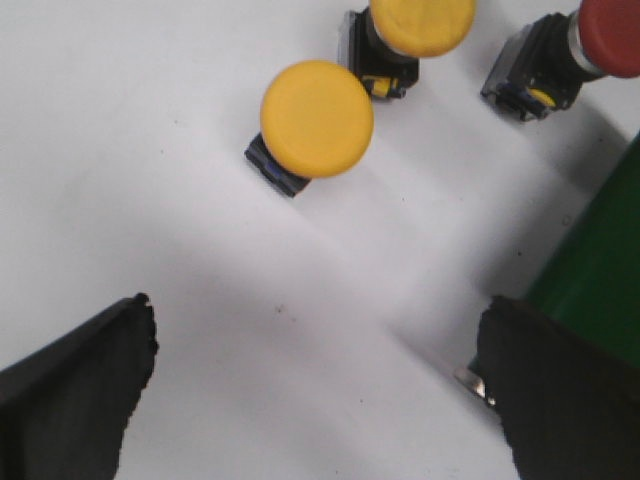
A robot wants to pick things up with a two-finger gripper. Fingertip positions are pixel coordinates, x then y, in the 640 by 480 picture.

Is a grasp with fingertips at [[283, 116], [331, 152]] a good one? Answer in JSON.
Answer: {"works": false, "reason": "too_narrow"}

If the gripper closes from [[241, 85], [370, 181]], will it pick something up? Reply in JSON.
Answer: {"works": true}

